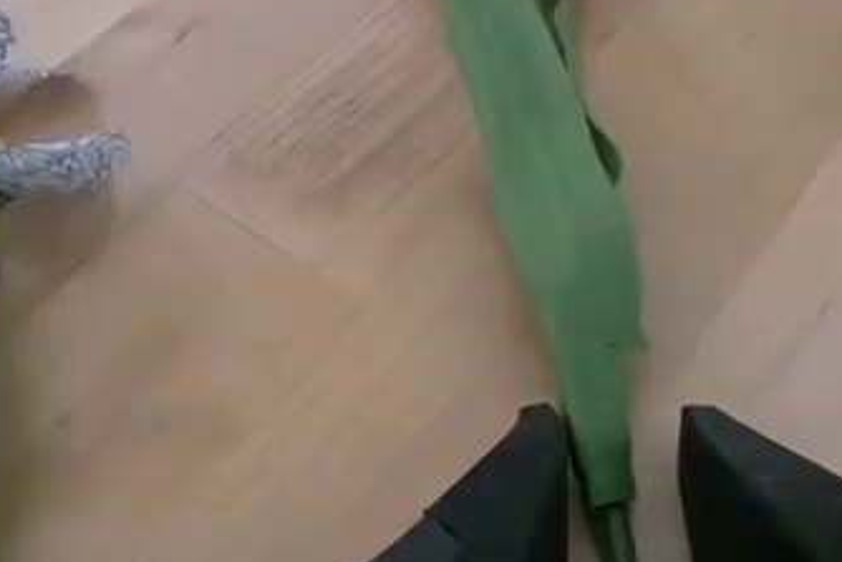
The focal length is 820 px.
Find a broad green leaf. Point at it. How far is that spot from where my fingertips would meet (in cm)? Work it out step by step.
Where the fingertips would meet: pixel (617, 455), depth: about 11.0 cm
Broad green leaf: pixel (560, 205), depth: about 11.0 cm
Ahead = object depth - fingertip depth = 11.0 - 11.0 = 0.0 cm
Right of the fingertips: about -0.7 cm
Down from the fingertips: about -3.3 cm
Total distance = sqrt(ahead^2 + right^2 + down^2) = sqrt(0.0^2 + (-0.7)^2 + (-3.3)^2) = 3.4 cm
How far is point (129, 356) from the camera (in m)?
0.129
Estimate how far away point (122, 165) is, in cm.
15.1
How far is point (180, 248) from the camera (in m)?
0.139
